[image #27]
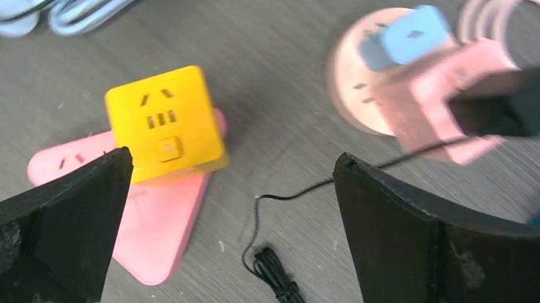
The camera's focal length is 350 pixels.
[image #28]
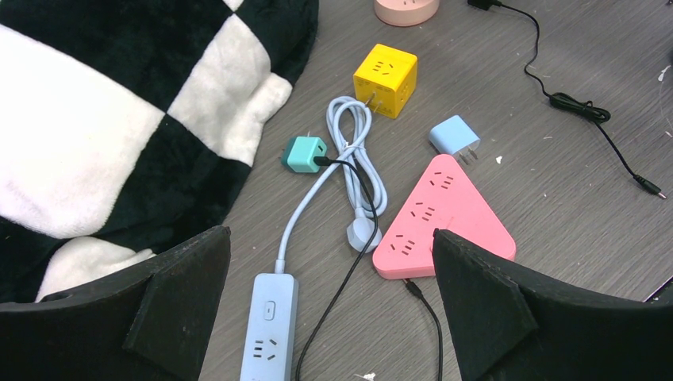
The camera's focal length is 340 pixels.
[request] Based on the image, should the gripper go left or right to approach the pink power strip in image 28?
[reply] right
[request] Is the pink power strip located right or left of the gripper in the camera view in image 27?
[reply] left
